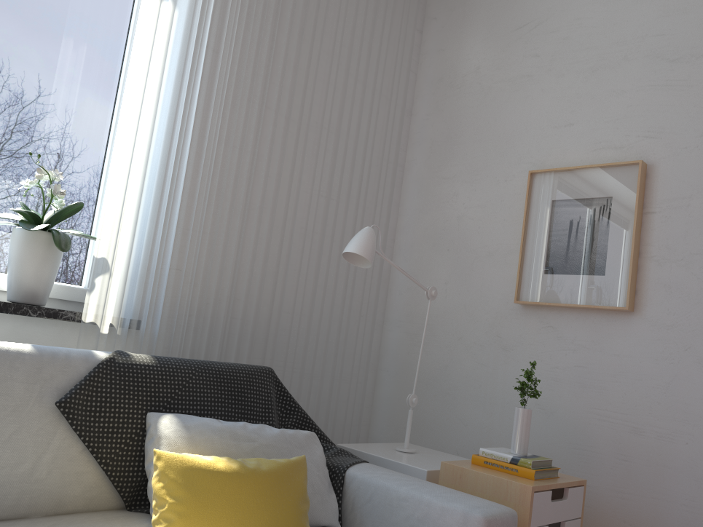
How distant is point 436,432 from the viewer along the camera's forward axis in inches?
105

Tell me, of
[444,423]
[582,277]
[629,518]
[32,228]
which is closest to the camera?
[32,228]

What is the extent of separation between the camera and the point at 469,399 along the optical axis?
101 inches

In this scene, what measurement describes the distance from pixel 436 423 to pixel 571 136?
1.27m

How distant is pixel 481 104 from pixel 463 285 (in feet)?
2.62

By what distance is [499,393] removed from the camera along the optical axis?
2.49 meters

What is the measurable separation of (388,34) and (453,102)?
1.36 feet

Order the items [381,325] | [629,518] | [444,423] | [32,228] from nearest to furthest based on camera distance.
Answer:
[32,228], [629,518], [444,423], [381,325]

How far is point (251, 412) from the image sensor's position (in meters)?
1.95

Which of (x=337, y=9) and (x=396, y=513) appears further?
(x=337, y=9)

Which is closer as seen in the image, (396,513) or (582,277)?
(396,513)

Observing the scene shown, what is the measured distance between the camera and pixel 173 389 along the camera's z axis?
5.81 ft

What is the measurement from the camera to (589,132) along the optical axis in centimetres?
244

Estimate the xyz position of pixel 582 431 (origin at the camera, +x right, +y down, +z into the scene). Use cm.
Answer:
(81, 59, 225)

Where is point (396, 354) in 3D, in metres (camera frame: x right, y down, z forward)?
(0.20, 0.41, 2.87)

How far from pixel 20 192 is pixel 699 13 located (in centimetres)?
236

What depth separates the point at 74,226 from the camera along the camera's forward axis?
86.5 inches

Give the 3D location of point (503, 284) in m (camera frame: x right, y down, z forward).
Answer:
(0.60, 0.09, 2.57)

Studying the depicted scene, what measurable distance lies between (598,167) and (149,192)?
1.56 m

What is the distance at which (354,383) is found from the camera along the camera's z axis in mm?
2715

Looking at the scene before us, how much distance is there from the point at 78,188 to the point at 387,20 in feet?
4.91

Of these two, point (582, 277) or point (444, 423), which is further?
point (444, 423)

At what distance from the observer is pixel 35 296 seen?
6.28 ft
